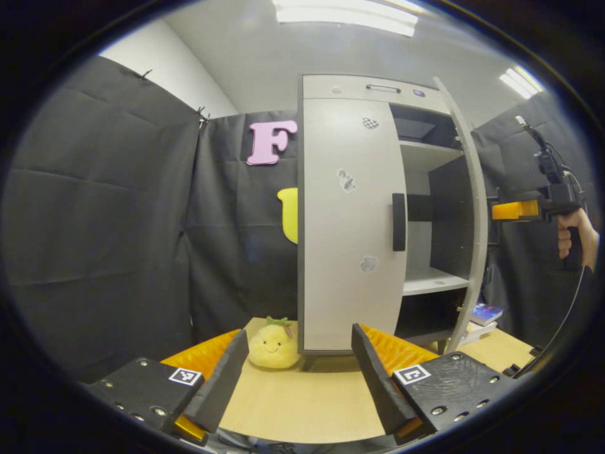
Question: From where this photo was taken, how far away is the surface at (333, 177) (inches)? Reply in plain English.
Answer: Its depth is about 19.1 inches.

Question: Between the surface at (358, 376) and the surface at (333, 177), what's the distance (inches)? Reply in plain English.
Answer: Roughly 29.8 inches.

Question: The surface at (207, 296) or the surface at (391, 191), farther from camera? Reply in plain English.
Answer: The surface at (207, 296), it's more distant.

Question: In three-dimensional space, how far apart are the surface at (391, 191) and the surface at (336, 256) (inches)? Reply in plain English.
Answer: Around 9.2 inches.

